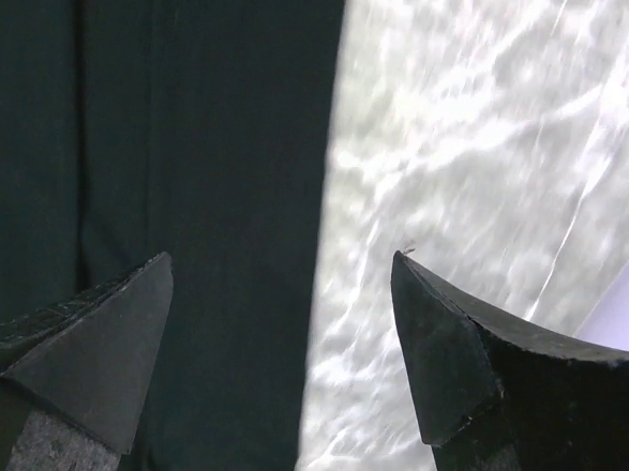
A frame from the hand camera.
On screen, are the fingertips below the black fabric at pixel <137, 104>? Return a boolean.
True
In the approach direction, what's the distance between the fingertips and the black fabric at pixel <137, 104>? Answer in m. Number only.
0.133
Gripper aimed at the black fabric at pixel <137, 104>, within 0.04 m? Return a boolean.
False
